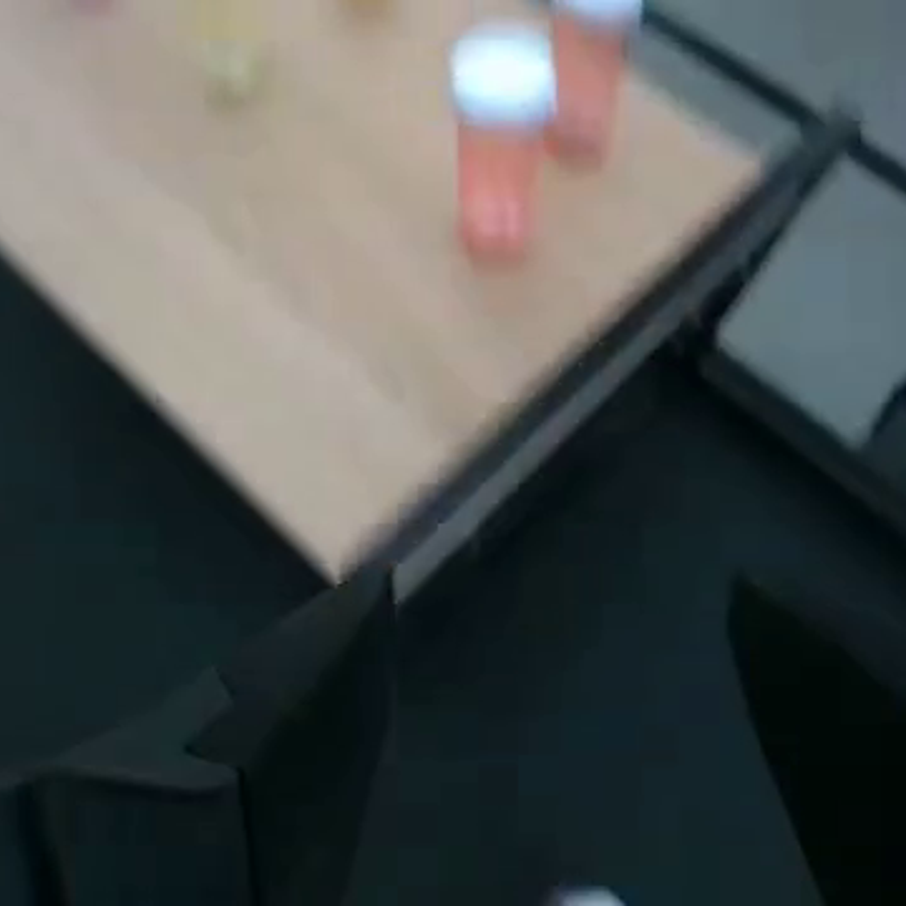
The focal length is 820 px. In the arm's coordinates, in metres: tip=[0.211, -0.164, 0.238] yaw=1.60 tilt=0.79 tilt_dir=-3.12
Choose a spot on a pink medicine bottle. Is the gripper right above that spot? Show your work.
Pink medicine bottle: at (504, 79)
Spot straight below the gripper: (503, 755)
Gap right in the picture ≈ -0.007 m
Gap up in the picture ≈ 0.141 m
Picture right, in the arm's axes = (cos(yaw), sin(yaw)) = (cos(1.60), sin(1.60)) = (-0.029, 1.000)
Picture up, in the arm's axes = (-sin(yaw), cos(yaw)) = (-1.000, -0.029)
Move = gap right × picture right + gap up × picture up = -0.007 × (-0.029, 1.000) + 0.141 × (-1.000, -0.029) = (-0.141, -0.011) m
Goal = tip + move = (0.211, -0.164) + (-0.141, -0.011) = (0.070, -0.175) m
Distance to move = √((-0.141)² + (-0.011)²) = 0.141 m
Lined up (within 0.02 m)? 0.141 ≥ 0.02, so no
